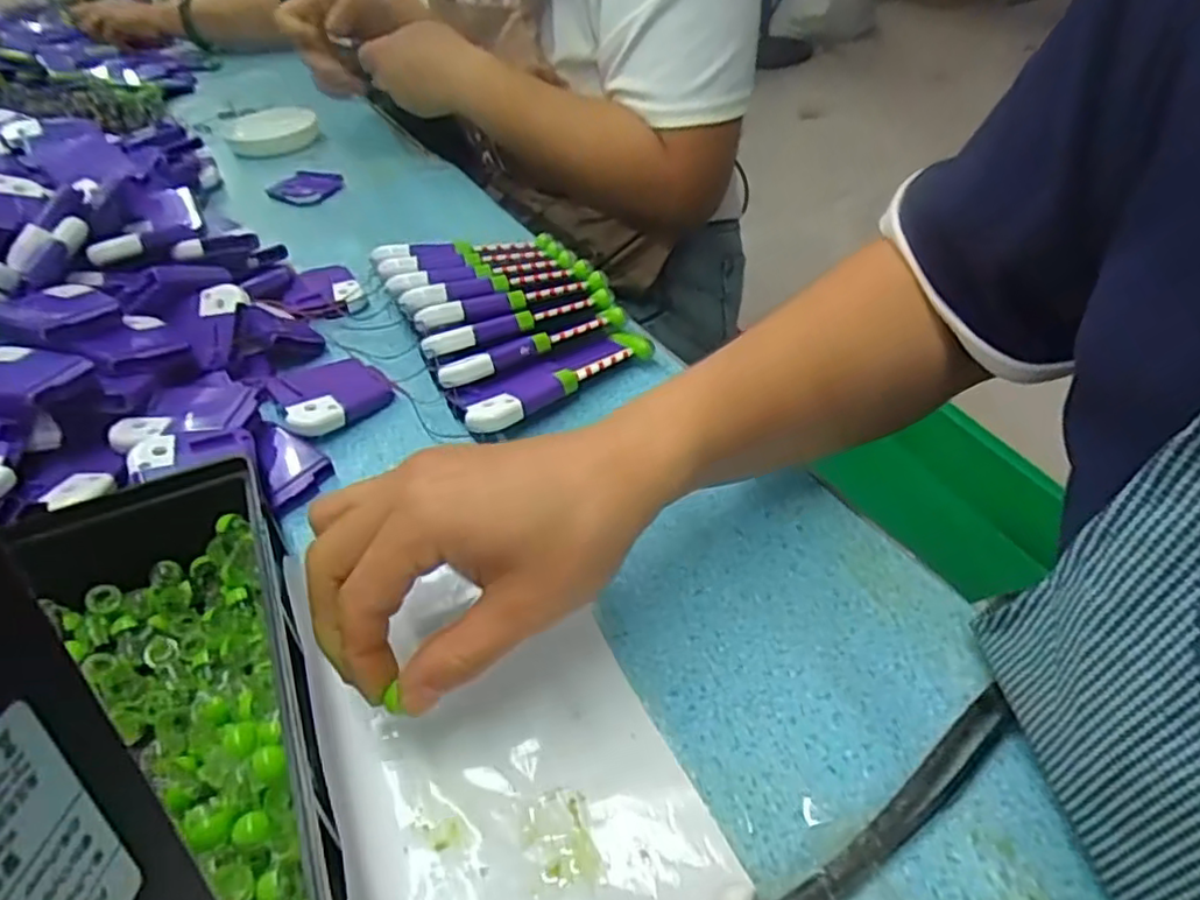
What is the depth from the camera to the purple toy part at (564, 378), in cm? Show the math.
Opposite edges: (461, 419), (654, 348)
Real size across the line of sight: about 11.5 cm
Size in the image = sqrt((654 - 461)^2 + (419 - 348)^2) = 206 px
Focal length: about 740 px
Depth = focal length * real size / size in the image = 740 * 11.5 / 206 = 41.3 cm
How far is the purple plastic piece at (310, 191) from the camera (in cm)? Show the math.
Opposite edges: (267, 188), (343, 188)
Real size across the line of sight: about 6.9 cm
Size in the image = 343 - 267 = 76 px
Depth = focal length * real size / size in the image = 740 * 6.9 / 76 = 67.2 cm
